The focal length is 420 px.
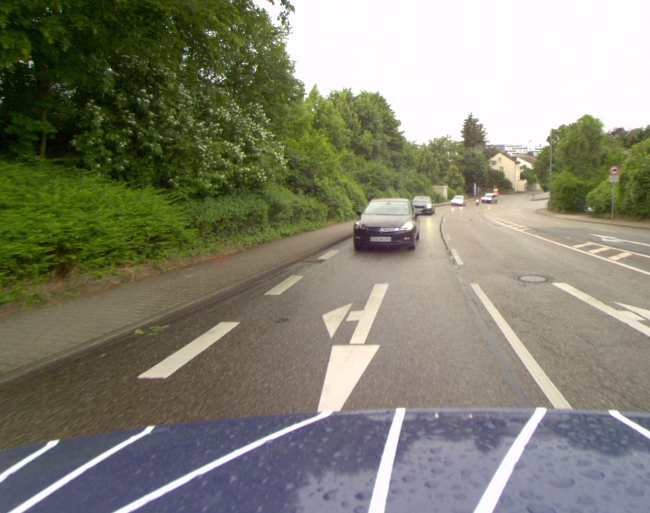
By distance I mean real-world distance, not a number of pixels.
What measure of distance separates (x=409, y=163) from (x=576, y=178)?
3035cm

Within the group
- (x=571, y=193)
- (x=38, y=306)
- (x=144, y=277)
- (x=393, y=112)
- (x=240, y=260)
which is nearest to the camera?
(x=38, y=306)

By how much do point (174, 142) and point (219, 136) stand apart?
3.16 feet

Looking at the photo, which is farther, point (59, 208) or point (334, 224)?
point (334, 224)

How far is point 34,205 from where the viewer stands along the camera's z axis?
686cm

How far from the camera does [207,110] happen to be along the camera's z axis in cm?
1218

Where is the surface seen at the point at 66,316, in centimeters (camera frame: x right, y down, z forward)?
(-330, 73, 644)

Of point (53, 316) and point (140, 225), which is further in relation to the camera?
point (140, 225)

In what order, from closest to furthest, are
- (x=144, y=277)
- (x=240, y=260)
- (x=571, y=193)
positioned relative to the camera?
(x=144, y=277) → (x=240, y=260) → (x=571, y=193)

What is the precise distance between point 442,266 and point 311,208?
845 centimetres

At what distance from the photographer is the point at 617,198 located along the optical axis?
24.9 m

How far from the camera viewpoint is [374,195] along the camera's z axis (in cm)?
3124

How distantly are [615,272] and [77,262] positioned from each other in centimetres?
957

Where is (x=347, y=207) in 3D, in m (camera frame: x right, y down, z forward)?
(1.40, -2.66, 22.16)

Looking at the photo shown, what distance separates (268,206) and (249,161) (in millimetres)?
1949

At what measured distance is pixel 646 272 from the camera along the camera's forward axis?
296 inches

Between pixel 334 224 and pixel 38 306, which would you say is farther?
pixel 334 224

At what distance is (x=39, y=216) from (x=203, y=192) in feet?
12.0

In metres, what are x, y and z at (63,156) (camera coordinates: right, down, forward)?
(-6.20, -2.55, 11.31)

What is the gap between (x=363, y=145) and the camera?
42.4m

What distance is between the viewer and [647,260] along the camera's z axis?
8786 mm

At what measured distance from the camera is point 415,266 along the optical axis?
948 centimetres

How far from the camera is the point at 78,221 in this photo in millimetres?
7299
